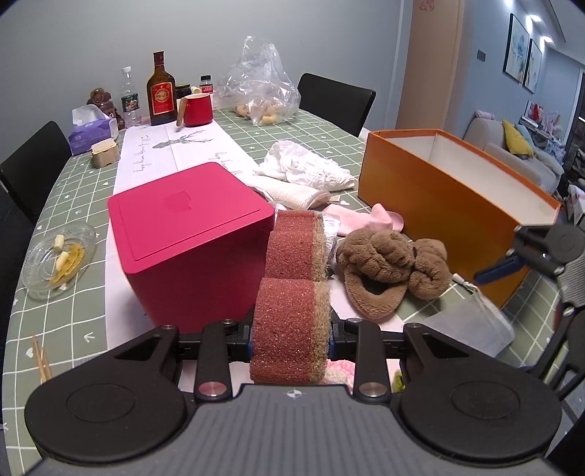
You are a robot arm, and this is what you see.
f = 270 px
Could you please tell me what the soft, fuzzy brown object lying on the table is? A plush toy
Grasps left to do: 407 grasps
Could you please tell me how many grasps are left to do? There are 407 grasps left to do.
Judging from the image, how far is the spot at pixel <496, 108> from the spot at pixel <460, 190>? Reply in plain English. The 3D distance between the spot at pixel <496, 108> and the spot at pixel <460, 190> comes to 317.3 cm.
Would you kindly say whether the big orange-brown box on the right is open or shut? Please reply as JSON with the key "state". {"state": "open"}
Depth check: which is nearer the camera, the red box at <190, 234> or the spot at pixel <244, 282>? Reply in plain English. Of the red box at <190, 234> and the spot at pixel <244, 282>, the camera is closer to the red box at <190, 234>.
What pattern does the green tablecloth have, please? A checked grid of pale lines
Could you tell me how far apart the spot at pixel <138, 260> and the red box at <190, 234> really are? Reply in plain English. The direct distance between the spot at pixel <138, 260> and the red box at <190, 234> works out to 4.0 cm.
How far off is the spot at pixel <460, 190> from whoever took this picture? Reply in plain English. Seen from the camera, the spot at pixel <460, 190> lies at a depth of 27.7 cm.
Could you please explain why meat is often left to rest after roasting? Resting helps the meat keep its juices when it is cut.
